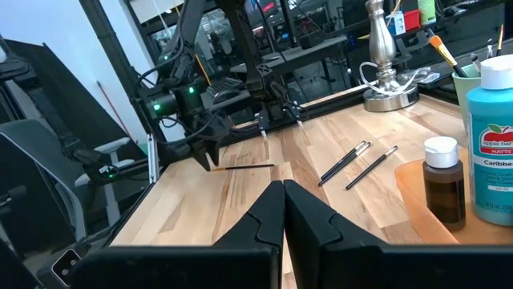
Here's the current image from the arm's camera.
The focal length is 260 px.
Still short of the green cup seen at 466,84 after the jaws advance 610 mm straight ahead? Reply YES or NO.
NO
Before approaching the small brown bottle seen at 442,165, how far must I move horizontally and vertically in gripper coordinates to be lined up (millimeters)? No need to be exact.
right by 162 mm; down by 50 mm
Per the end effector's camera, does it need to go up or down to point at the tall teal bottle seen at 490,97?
up
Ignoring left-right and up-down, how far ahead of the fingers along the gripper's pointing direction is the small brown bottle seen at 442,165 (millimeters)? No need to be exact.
128 mm
